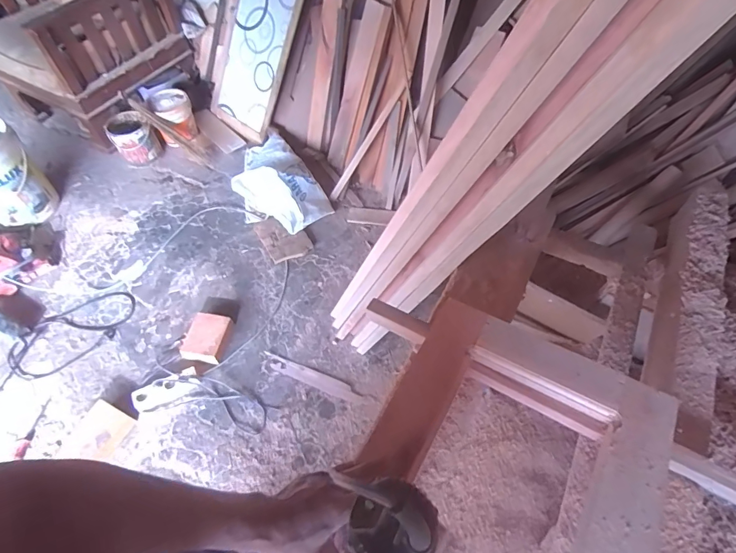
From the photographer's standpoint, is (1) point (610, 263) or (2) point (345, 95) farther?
(2) point (345, 95)

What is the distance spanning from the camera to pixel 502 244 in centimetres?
86.5

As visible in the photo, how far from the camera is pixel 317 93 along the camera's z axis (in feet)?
6.371

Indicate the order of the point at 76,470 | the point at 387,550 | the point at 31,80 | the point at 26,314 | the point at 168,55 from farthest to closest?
the point at 168,55
the point at 31,80
the point at 26,314
the point at 76,470
the point at 387,550

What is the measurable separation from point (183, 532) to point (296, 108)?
77.58 inches

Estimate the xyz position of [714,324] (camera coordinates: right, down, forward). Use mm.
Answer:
(618, 85, 748)

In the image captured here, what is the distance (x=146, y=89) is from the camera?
84.65 inches

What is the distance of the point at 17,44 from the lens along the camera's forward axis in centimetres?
172.9

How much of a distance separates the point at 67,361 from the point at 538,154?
1613 millimetres

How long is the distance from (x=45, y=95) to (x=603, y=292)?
236.9 cm

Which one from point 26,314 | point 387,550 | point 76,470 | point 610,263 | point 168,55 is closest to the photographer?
point 387,550

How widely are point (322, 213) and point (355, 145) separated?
387 millimetres

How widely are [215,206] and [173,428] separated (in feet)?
3.155

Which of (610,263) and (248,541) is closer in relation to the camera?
(248,541)

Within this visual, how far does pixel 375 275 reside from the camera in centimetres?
111.8

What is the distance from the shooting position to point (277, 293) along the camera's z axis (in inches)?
63.45

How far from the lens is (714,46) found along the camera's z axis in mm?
1391

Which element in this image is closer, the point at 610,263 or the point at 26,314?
the point at 610,263

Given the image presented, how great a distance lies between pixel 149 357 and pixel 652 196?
5.678 ft

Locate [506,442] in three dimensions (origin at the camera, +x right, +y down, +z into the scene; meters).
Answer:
(0.371, 0.446, 1.125)

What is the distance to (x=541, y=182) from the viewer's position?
2.029 ft

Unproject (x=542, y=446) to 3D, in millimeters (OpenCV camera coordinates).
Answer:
(451, 440, 1086)

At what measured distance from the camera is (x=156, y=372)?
55.48 inches
